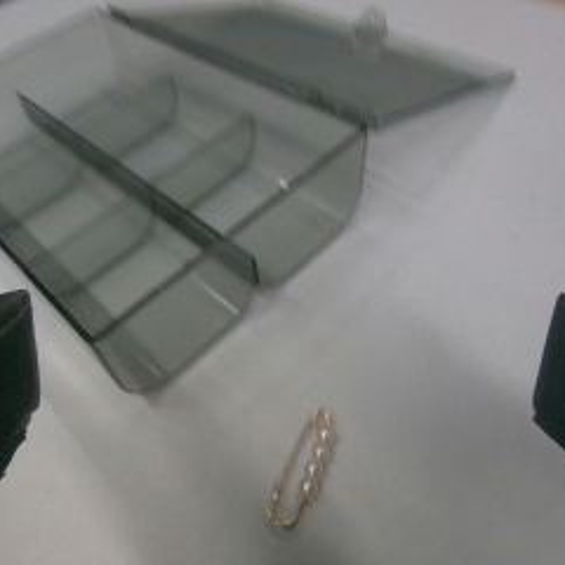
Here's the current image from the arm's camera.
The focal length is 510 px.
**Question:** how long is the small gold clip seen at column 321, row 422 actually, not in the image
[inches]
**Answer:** Around 1.4 in, longest side.

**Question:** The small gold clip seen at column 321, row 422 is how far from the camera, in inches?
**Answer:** The depth is 6.5 in.

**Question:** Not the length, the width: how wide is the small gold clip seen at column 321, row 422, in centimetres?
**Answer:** Maybe 1.1 cm.

